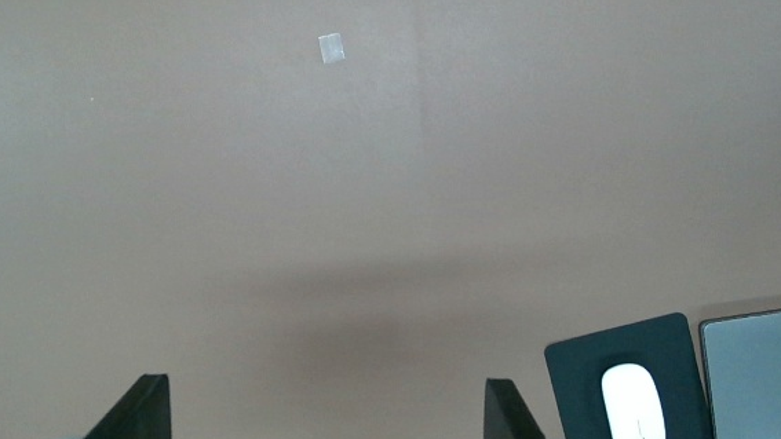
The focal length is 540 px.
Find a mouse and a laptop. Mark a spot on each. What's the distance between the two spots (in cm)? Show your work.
Mouse: at (634, 408), depth ~ 58.6 cm
Laptop: at (758, 402), depth ~ 59.2 cm
Offset across the image ~ 14.2 cm
Depth offset = 59.2 - 58.6 = 0.6 cm
Distance = sqrt(offset across the image**2 + depth offset**2) = sqrt(14.2**2 + 0.6**2) = 14.2 cm
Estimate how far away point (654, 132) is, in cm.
57.6
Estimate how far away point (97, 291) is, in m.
0.625
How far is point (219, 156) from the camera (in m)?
0.603
